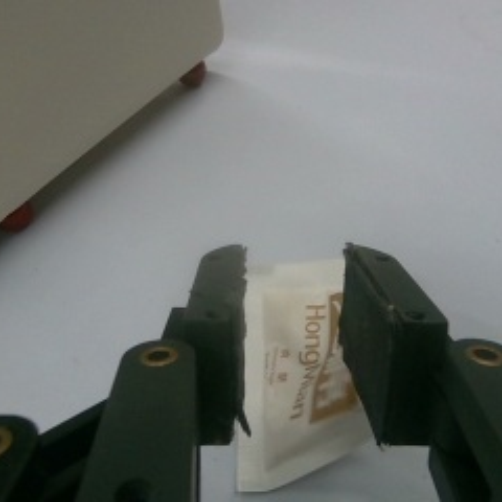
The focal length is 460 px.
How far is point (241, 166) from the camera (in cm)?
20.5
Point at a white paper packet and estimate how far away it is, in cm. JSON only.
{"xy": [306, 417], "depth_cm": 11.4}
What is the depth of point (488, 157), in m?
0.193
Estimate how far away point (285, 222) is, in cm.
18.0
